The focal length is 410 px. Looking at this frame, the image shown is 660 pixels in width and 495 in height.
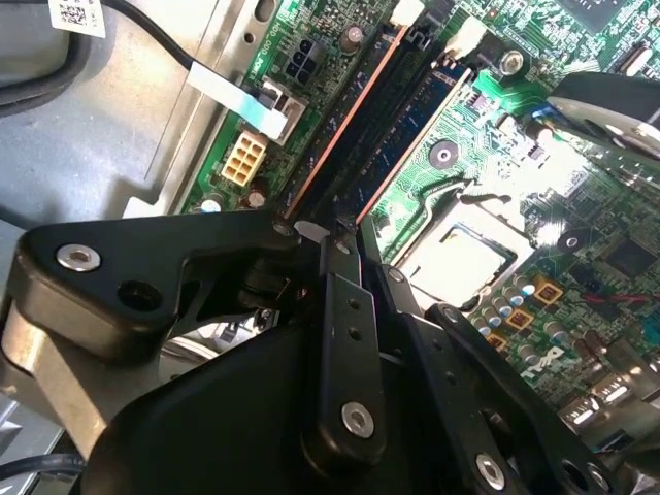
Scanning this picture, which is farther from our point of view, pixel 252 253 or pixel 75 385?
pixel 252 253

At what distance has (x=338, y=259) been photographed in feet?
0.386

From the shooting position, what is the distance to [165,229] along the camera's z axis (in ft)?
0.288

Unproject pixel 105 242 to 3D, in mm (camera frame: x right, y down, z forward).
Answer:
(-42, -1, 76)

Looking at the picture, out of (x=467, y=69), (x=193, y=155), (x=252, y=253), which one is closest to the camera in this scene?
(x=252, y=253)

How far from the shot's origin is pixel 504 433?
9.1 centimetres

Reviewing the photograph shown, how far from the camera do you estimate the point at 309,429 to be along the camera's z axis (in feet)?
0.203

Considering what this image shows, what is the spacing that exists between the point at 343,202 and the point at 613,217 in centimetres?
12.1

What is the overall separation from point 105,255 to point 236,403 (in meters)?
0.036

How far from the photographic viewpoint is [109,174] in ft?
0.602

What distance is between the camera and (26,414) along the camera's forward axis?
168 mm

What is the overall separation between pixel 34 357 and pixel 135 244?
0.025 m

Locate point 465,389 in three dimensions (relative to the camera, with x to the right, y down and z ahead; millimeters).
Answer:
(28, 29, 82)

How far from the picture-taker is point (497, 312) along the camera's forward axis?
0.646 ft

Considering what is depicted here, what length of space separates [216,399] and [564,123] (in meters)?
0.140

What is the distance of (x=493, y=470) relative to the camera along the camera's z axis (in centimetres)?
6.5

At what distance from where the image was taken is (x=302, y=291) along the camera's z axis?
0.109 m

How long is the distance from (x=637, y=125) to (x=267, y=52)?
11.4cm

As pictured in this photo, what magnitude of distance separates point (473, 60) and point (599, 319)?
15.2 centimetres

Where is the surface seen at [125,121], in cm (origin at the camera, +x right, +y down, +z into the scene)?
(-8.6, -5.3, 17.2)

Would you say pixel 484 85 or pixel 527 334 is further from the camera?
pixel 527 334

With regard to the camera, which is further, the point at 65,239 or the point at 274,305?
the point at 274,305

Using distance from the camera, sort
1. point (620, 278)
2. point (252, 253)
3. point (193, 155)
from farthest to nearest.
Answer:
point (620, 278), point (193, 155), point (252, 253)
